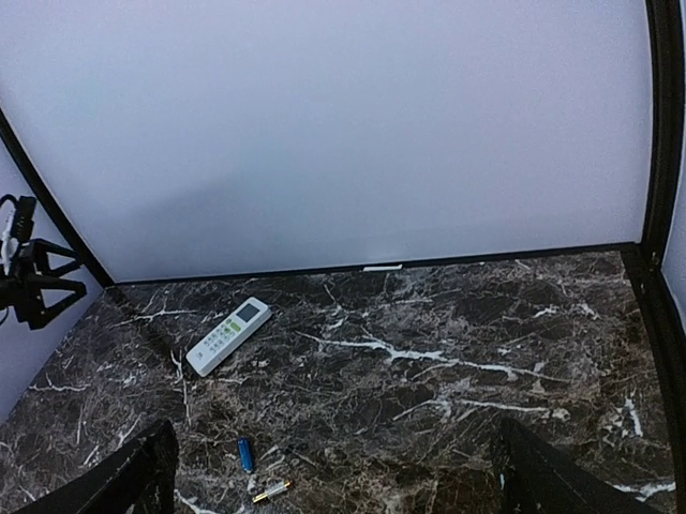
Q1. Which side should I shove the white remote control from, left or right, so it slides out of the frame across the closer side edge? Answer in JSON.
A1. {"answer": "right"}

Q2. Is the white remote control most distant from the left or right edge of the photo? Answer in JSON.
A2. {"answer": "right"}

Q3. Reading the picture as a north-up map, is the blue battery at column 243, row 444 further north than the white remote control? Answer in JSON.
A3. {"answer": "no"}

